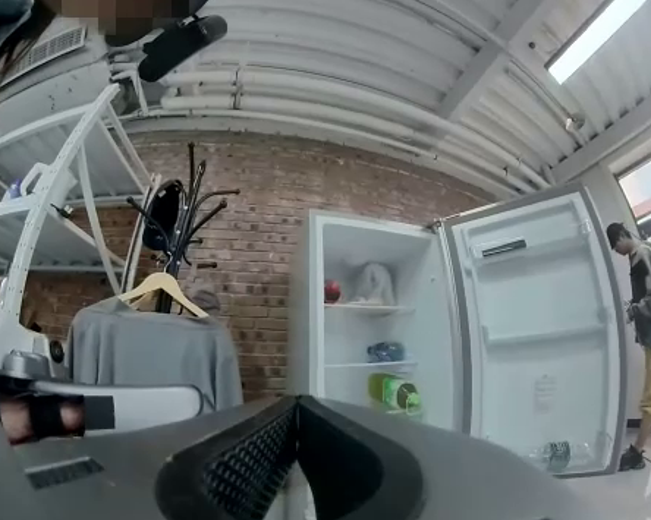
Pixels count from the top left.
The depth of the spot at pixel (182, 163) is 1.128 meters.
Seen from the camera, the tall white fridge seen at (380, 340) lies at a depth of 0.727 meters.
The estimated depth of the spot at pixel (285, 126) from the camera is 1.400 meters.
Along the camera's viewing axis, the spot at pixel (456, 226) is 0.462 meters out.
